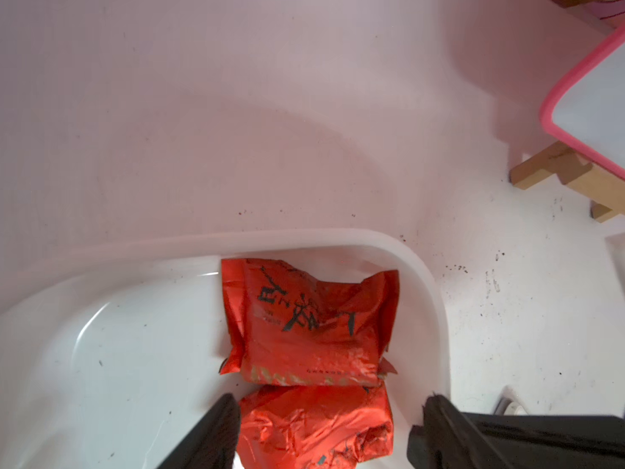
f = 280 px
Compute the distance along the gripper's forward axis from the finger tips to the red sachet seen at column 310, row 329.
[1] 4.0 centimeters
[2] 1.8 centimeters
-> 1
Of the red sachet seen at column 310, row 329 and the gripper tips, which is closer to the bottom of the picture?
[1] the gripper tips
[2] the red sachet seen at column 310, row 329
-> 1
